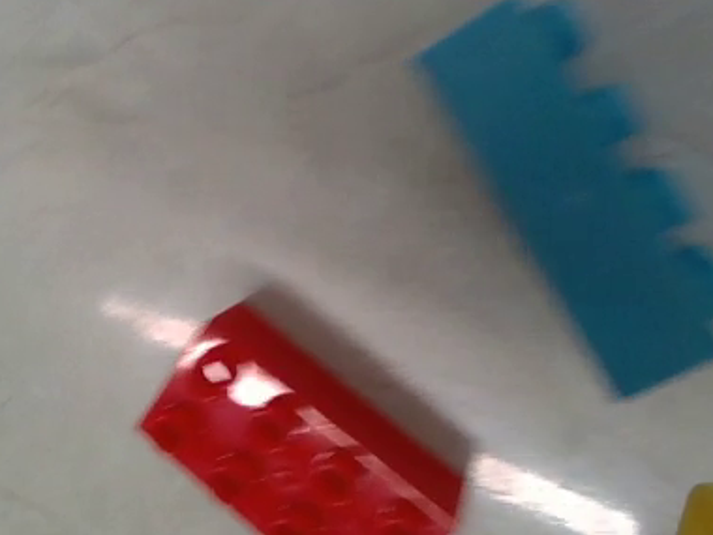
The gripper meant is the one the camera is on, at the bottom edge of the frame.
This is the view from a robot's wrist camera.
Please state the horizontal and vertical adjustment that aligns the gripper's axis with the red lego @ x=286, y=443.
Go 0.006 meters to the left and 0.028 meters down.
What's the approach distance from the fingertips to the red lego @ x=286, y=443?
Around 0.047 meters to go.
